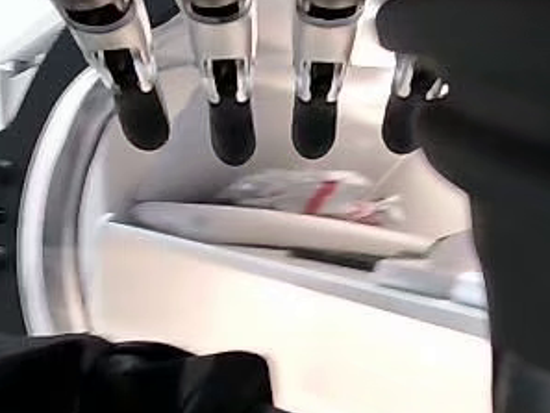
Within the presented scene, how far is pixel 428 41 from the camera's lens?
6.2 cm

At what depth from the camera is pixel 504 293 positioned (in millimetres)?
67

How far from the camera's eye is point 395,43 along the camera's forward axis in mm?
66

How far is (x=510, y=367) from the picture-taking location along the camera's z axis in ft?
0.23

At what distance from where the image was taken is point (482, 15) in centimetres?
5.7

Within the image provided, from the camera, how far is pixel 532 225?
0.199ft

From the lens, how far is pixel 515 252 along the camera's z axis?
6.4 centimetres

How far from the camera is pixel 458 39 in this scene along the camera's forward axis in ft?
0.20

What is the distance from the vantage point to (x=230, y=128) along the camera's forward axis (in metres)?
0.17
